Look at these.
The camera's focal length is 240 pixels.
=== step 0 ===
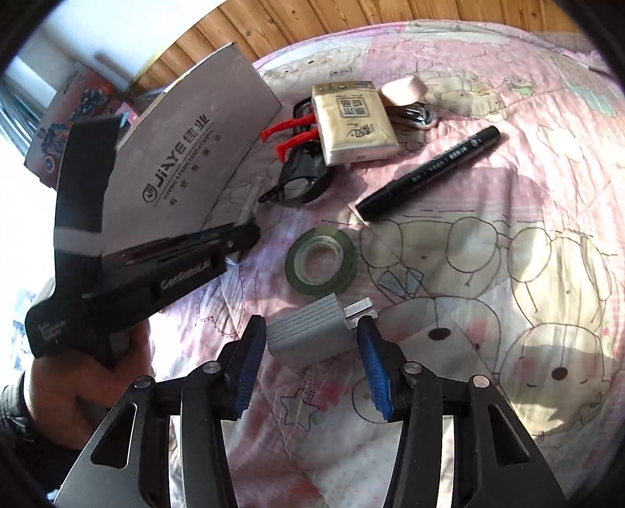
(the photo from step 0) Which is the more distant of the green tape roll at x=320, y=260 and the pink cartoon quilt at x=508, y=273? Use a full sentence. Between the green tape roll at x=320, y=260 and the pink cartoon quilt at x=508, y=273, the more distant from the lens is the green tape roll.
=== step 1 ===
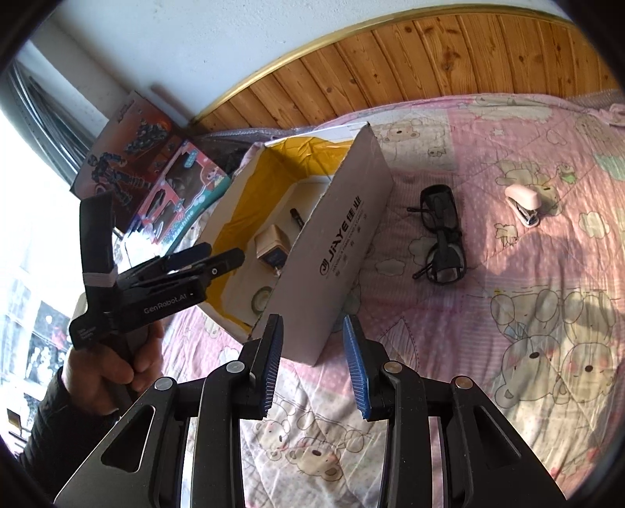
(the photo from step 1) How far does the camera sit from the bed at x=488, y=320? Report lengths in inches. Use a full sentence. Along the camera's viewing axis, the bed at x=488, y=320 is 7.7 in out.
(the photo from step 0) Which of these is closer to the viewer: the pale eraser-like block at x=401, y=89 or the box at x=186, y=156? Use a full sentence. Comparing how far the pale eraser-like block at x=401, y=89 and the box at x=186, y=156 are from the camera, the nearer is the pale eraser-like block.
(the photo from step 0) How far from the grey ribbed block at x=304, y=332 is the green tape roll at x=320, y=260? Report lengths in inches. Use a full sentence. The green tape roll at x=320, y=260 and the grey ribbed block at x=304, y=332 are 2.3 in apart.
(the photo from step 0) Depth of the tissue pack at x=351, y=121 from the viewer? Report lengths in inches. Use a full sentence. The tissue pack at x=351, y=121 sits 6.1 in from the camera.
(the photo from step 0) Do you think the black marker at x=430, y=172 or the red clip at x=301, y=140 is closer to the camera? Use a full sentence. Between the red clip at x=301, y=140 and the black marker at x=430, y=172, the nearer to the camera turns out to be the black marker.
